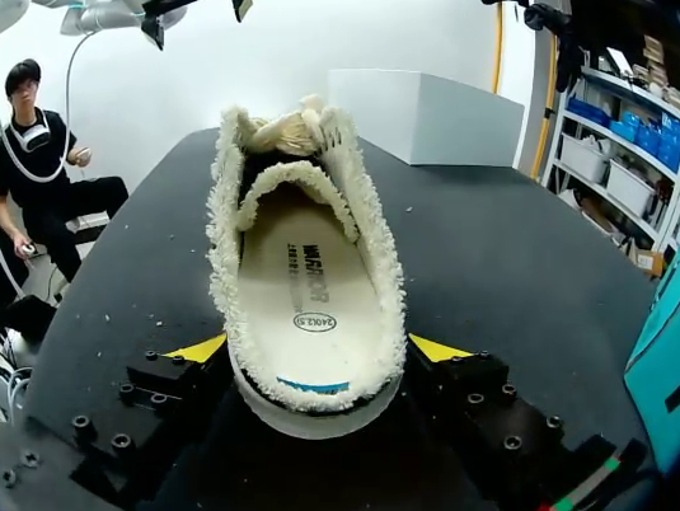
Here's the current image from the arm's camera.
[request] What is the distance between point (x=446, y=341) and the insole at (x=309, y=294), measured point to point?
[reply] 8.2 centimetres
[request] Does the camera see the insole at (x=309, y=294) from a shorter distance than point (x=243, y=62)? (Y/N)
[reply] Y
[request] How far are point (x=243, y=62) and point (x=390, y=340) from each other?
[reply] 158.0 centimetres
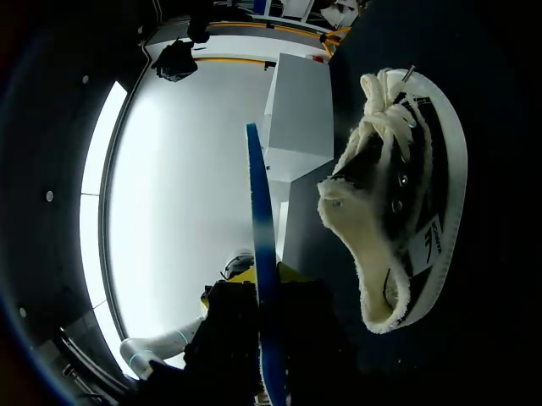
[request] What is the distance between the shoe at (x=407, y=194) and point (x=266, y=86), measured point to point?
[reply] 182.4 centimetres
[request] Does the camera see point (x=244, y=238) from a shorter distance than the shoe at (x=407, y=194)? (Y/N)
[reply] N
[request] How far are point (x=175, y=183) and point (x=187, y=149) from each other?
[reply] 33.7 centimetres
